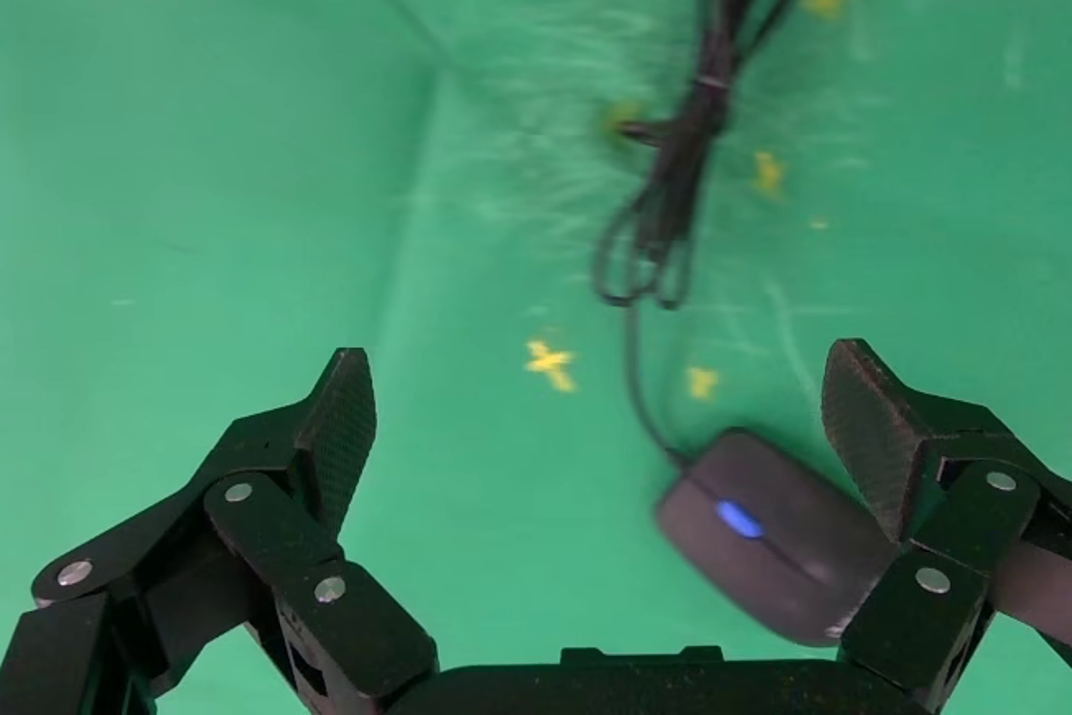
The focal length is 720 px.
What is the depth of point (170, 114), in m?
0.213
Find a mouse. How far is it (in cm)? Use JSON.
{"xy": [771, 532], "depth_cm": 26.5}
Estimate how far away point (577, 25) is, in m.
0.219
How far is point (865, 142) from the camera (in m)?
0.242
